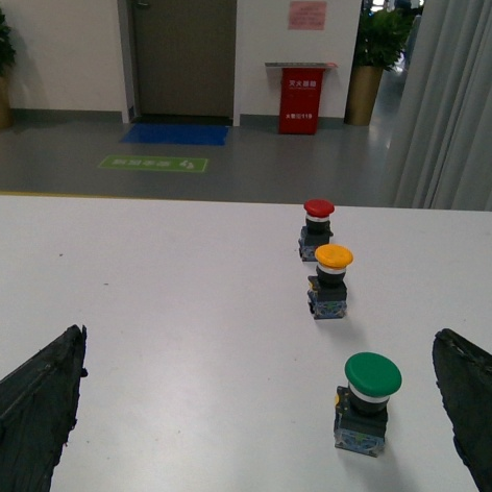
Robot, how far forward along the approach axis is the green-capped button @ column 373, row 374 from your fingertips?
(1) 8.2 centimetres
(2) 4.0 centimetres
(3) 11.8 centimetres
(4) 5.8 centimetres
(3) 11.8 centimetres
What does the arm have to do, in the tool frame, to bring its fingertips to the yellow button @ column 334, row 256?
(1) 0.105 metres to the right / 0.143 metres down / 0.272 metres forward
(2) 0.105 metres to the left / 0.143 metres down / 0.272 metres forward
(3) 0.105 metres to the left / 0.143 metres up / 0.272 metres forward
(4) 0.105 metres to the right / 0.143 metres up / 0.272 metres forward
(1) 0.105 metres to the right / 0.143 metres down / 0.272 metres forward
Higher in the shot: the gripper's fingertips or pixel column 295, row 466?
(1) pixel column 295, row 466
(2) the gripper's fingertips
(2) the gripper's fingertips
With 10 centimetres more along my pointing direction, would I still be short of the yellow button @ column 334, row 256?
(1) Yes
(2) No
(1) Yes
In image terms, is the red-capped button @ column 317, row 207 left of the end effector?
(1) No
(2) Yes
(1) No
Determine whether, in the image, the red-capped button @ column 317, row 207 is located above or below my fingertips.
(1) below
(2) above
(2) above
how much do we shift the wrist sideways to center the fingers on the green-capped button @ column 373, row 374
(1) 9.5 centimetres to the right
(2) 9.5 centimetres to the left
(1) 9.5 centimetres to the right
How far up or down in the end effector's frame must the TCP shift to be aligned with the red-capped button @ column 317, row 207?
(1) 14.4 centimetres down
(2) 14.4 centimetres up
(1) 14.4 centimetres down
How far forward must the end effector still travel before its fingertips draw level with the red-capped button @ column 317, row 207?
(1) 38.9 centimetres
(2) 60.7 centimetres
(1) 38.9 centimetres
